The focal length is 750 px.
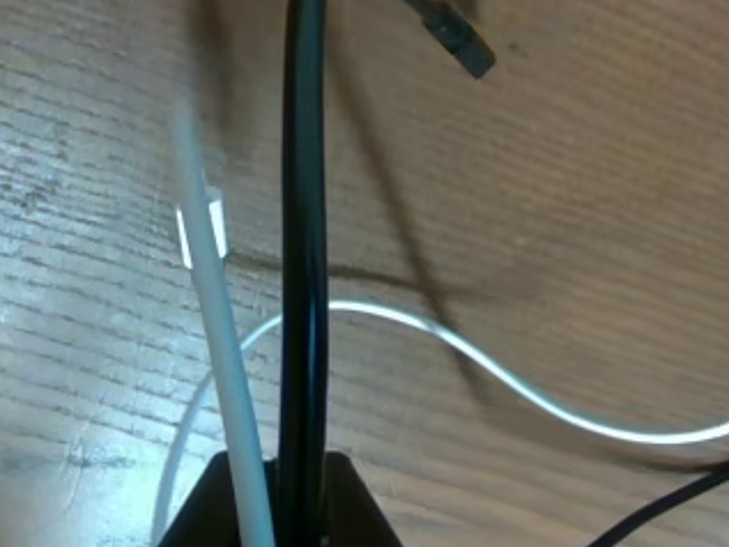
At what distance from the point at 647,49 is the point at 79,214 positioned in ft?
0.519

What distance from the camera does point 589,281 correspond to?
0.761 feet

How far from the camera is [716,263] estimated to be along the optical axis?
24.0cm

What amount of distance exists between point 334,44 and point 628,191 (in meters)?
0.097

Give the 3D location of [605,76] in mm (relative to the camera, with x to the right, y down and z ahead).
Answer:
(65, -54, 207)

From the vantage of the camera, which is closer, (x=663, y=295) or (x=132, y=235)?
(x=132, y=235)

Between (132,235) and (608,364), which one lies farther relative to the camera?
(608,364)

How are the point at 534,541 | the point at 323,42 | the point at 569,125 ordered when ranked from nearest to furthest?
the point at 323,42, the point at 569,125, the point at 534,541

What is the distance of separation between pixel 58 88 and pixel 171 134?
30mm

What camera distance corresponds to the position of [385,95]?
0.195 meters

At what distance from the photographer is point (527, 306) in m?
0.231

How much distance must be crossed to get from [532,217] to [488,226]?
0.013m

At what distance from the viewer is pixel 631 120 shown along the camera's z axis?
214 mm

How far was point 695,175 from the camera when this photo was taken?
22.6 centimetres

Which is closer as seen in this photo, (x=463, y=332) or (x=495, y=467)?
(x=463, y=332)

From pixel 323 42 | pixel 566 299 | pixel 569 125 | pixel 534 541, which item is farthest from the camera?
pixel 534 541

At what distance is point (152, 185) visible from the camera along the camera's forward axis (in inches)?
7.46

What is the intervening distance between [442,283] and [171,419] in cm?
8.9

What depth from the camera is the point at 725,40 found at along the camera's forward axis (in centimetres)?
21.1

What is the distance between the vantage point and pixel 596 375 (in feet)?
0.810

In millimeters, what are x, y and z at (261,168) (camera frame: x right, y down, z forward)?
(-28, -28, 195)

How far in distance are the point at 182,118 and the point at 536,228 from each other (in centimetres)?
10.5

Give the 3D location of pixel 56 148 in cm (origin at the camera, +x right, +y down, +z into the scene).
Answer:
(-7.8, -3.2, 18.0)
